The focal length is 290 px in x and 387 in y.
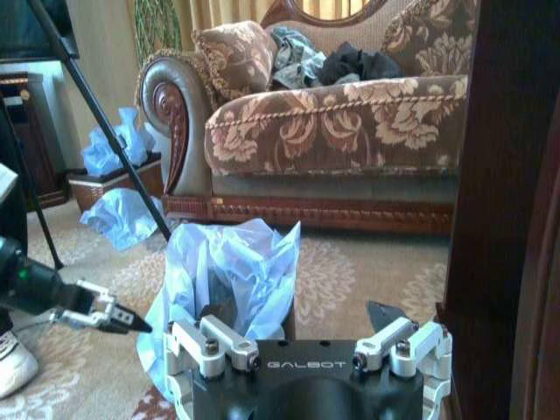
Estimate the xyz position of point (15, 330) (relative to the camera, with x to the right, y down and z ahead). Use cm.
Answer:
(-89.1, 29.0, 94.2)

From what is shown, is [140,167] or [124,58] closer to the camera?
[140,167]

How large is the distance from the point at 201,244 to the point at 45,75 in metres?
2.44

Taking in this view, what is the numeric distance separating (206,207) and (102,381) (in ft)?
2.14

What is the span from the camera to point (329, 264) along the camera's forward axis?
1072 mm

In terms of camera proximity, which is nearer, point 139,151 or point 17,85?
point 139,151

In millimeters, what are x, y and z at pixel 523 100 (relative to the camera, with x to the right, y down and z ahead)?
(468, -166, 549)

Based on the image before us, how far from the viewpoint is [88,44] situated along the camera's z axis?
2466 millimetres

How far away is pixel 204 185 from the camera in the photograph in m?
1.26

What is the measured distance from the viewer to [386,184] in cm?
101.5

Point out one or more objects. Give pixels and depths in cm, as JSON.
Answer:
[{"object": "bag", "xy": [232, 271], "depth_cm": 57.6}]

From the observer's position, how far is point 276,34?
169.8 centimetres

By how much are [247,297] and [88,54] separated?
2.76 meters

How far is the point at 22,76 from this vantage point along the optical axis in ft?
6.53

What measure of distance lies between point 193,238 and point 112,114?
2.61 meters

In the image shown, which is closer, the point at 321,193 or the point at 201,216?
the point at 321,193

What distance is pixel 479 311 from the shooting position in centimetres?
68.4

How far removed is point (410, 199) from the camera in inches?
40.05
